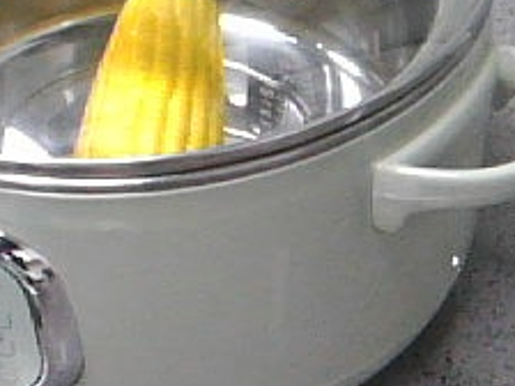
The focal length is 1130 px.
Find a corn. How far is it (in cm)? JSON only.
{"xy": [157, 97], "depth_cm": 39.0}
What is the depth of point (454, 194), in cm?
30.9
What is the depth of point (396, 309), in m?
0.360
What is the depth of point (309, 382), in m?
0.357
